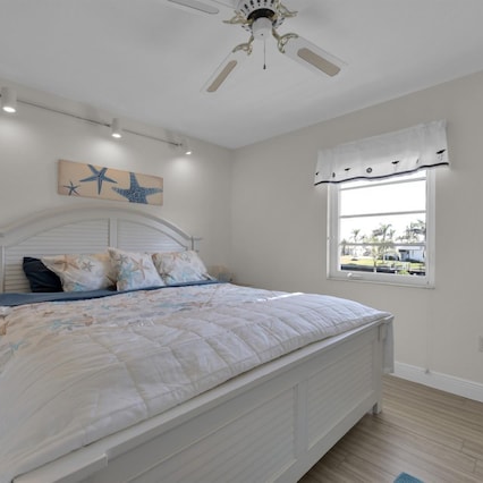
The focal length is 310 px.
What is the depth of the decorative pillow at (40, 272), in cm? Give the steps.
Opposite edges: (23, 257), (62, 291)
Real size ≈ 40.4 cm
Size in the image = √((62 - 23)² + (291 - 257)²) = 52 px
Depth = focal length · real size / size in the image = 310 · 40.4 / 52 = 240.8 cm
